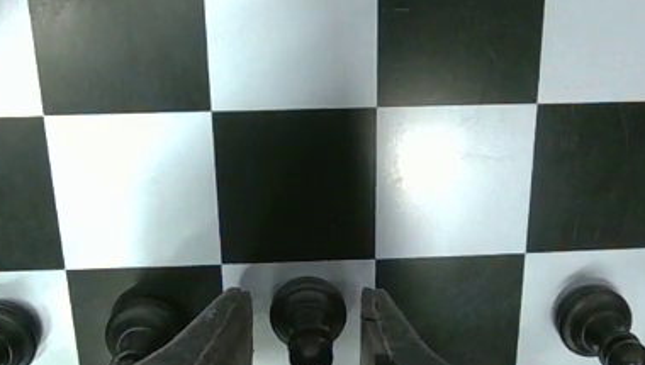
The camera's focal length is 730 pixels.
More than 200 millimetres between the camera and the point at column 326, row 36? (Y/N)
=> N
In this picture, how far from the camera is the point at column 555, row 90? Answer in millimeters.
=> 141 millimetres
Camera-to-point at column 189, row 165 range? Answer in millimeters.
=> 142 millimetres
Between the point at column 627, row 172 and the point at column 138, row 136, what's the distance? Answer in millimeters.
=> 97 millimetres
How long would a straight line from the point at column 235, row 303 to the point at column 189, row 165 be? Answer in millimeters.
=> 29 millimetres
